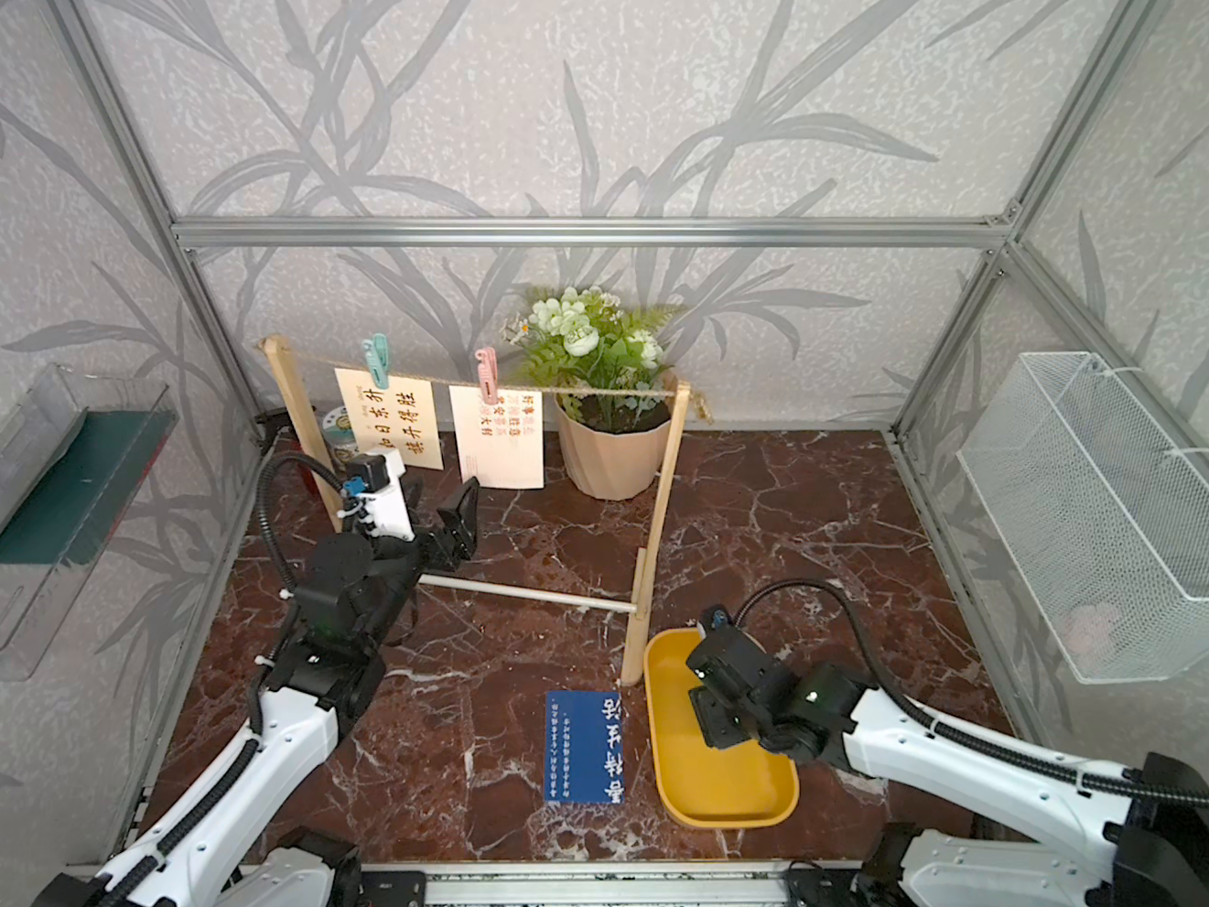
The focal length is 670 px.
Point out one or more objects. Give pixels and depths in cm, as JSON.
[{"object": "green clothespin", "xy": [378, 355], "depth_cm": 64.9}, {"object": "pink clothespin", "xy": [489, 368], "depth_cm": 63.6}, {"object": "blue postcard white text", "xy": [584, 730], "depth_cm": 87.9}, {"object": "white wire basket", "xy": [1156, 572], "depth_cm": 61.6}]
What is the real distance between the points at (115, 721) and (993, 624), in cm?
125.1
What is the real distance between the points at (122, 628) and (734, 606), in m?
0.84
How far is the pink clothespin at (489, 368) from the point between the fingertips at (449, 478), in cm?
16.1
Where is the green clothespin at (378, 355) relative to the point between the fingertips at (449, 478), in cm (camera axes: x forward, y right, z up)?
-9.9, -5.4, 11.7
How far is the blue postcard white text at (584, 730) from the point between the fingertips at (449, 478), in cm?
38.6
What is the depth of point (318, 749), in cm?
54.9
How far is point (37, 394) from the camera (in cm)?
73.4
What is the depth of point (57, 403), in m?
0.77
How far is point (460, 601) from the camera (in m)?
1.01
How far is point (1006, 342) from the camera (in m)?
1.01
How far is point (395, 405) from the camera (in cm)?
71.4
